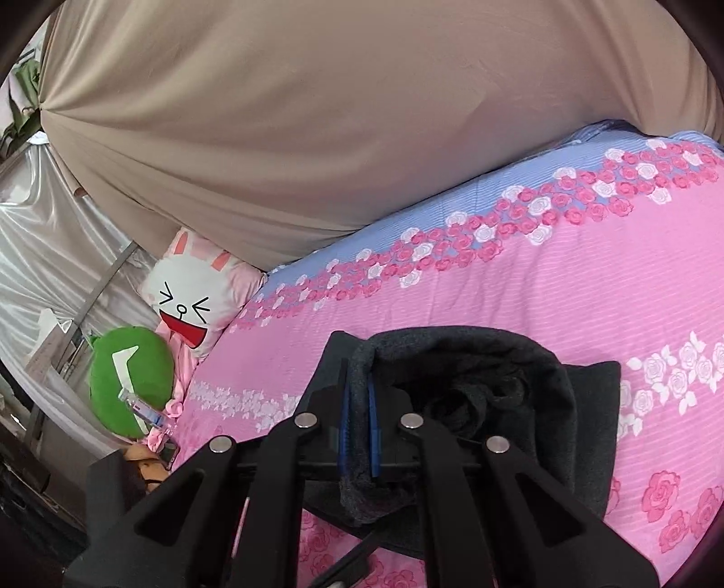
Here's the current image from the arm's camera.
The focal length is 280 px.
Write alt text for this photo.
A black gripper reaches over a dark garment lying on a pink floral bedspread, with plush cushions off to the left.
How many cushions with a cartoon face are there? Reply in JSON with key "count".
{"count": 1}
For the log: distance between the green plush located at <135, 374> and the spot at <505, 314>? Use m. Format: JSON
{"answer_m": 0.885}
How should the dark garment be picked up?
Pinch a raised fold of the fabric gently and lift it slowly, without catching the bedding beneath.
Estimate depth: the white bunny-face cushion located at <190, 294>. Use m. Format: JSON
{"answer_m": 0.712}
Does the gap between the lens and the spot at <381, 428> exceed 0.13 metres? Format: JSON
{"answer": false}
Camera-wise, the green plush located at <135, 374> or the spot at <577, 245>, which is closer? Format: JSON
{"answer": "spot at <577, 245>"}
